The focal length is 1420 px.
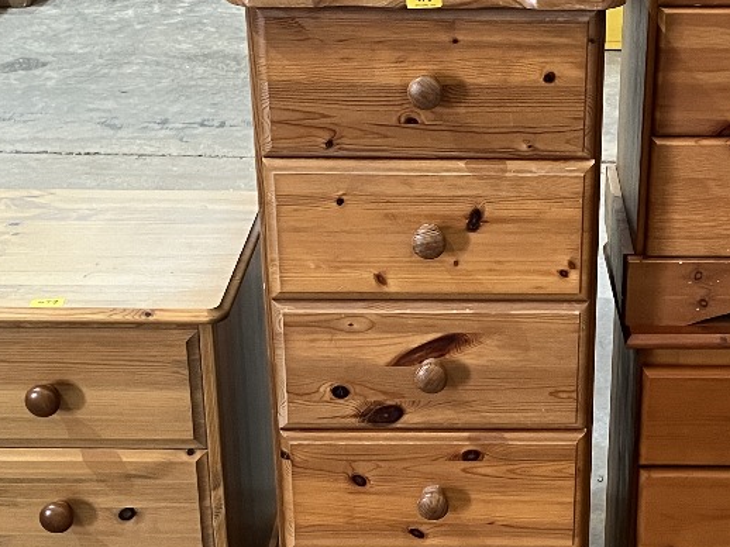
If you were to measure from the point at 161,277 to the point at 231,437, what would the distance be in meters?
0.26

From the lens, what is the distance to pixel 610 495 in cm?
246

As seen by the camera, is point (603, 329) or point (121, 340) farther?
point (603, 329)

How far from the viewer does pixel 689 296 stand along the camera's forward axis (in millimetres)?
1999

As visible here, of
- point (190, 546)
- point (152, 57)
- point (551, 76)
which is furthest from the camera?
point (152, 57)

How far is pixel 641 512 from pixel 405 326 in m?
0.51

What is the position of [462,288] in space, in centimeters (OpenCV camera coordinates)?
(13, 2, 189)

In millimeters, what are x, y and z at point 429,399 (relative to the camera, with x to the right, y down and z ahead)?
(89, 175, 1969)

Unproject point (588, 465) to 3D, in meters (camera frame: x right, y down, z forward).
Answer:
(0.32, 0.28, 2.04)

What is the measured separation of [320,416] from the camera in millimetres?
1993

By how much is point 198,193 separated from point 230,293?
42cm

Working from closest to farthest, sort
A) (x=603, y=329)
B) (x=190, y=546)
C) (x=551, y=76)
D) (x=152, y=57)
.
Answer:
(x=551, y=76)
(x=190, y=546)
(x=603, y=329)
(x=152, y=57)

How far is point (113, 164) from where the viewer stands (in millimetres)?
4455

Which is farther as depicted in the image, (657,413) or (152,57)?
(152,57)

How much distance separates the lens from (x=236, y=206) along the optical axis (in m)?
2.34

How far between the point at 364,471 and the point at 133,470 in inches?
13.1

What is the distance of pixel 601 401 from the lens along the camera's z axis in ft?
10.1

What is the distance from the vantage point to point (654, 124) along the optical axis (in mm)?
1902

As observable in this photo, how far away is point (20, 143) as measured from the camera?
4659 mm

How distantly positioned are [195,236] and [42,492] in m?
0.44

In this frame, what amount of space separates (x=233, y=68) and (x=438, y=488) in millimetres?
3666

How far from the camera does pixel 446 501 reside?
2025 millimetres
